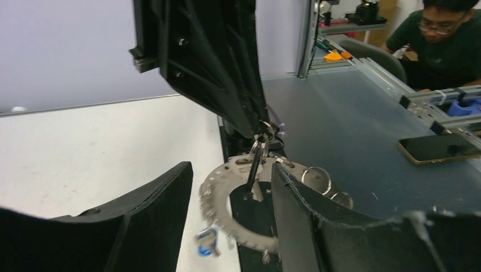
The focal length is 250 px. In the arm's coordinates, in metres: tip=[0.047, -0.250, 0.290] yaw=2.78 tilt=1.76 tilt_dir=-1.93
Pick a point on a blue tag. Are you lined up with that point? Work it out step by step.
Blue tag: at (204, 251)
Where the gripper would land if lowered vertically: below the image
Error right in the image ≈ -0.060 m
Error up in the image ≈ 0.081 m
Image right, in the arm's axes = (cos(yaw), sin(yaw)) = (cos(2.78), sin(2.78)) = (-0.935, 0.354)
Image up, in the arm's axes = (-sin(yaw), cos(yaw)) = (-0.354, -0.935)
Move = error right · image right + error up · image up = -0.060 · (-0.935, 0.354) + 0.081 · (-0.354, -0.935) = (0.027, -0.097) m
New position = tip + move = (0.047, -0.250) + (0.027, -0.097) = (0.074, -0.347) m
Distance to move = √(0.027² + (-0.097)²) = 0.101 m
Lined up (within 0.02 m)? 0.101 ≥ 0.02, so no
